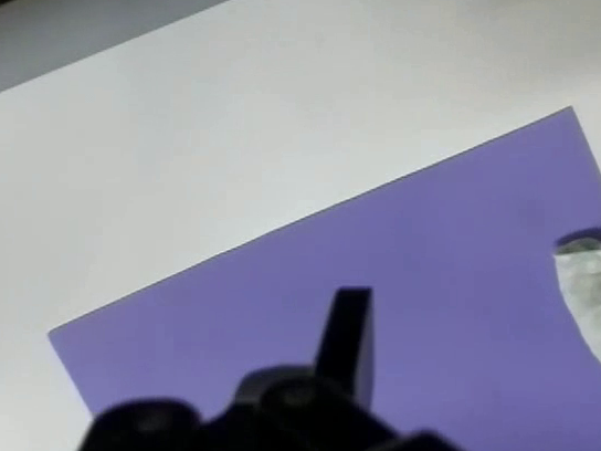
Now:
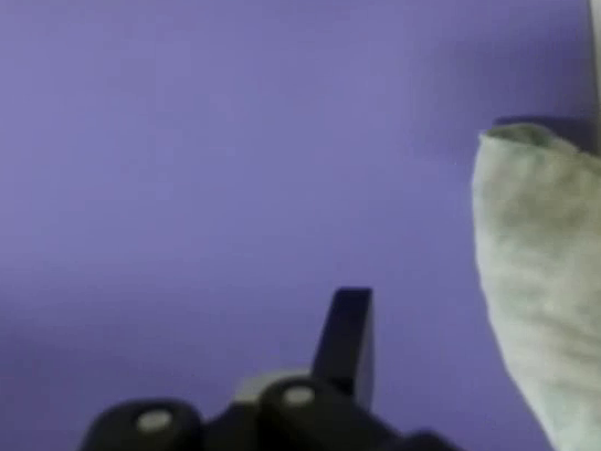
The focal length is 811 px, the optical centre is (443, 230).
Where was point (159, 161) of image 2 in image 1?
hidden
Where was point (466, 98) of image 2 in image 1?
[532, 238]
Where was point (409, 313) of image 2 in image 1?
[539, 388]
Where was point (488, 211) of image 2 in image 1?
[579, 301]
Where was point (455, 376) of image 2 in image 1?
[584, 419]
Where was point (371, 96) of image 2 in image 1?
[469, 257]
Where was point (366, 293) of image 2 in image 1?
on the gripper
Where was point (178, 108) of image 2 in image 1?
hidden
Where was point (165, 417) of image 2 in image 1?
on the gripper
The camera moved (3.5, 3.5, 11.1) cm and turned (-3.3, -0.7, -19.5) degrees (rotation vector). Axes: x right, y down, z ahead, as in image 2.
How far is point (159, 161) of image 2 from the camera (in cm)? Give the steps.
Same point in image 1: hidden, so can't triangulate
Estimated depth ≈ 25.5 cm
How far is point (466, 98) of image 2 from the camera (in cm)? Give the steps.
Same point in image 1: (532, 238)
Lens distortion: small
Corrected for the turn = (532, 238) rotated by (3.3, 0.7, 19.5) degrees = (542, 223)
Shift in y = 223 - 98 = 125 px
Pixels from centre = 223 - 230 = -7 px
Depth = (focal length * move down - pixels from centre * move ahead) / shift = (811 * 3.5 - (-7) * 11.1) / 125 = (2838.5 - (-77.7)) / 125 = 2916.2 / 125 = 23.3 cm
